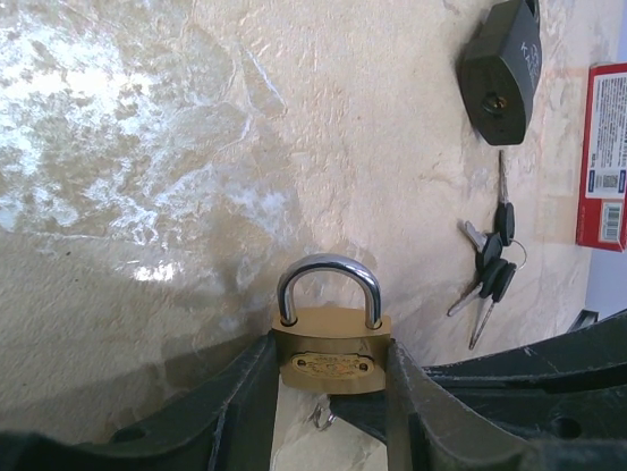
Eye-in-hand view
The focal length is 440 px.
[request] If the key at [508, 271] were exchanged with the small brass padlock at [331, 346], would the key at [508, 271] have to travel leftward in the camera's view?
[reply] yes
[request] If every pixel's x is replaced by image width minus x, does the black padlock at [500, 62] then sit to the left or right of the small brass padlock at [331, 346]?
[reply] left
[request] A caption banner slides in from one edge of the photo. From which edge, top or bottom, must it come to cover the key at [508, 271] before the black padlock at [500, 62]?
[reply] bottom
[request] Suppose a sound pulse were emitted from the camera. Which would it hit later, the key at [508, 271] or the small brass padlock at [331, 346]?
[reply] the key
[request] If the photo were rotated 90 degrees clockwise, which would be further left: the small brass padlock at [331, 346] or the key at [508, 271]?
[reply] the small brass padlock
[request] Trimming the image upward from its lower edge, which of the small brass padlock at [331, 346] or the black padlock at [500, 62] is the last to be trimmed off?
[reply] the black padlock
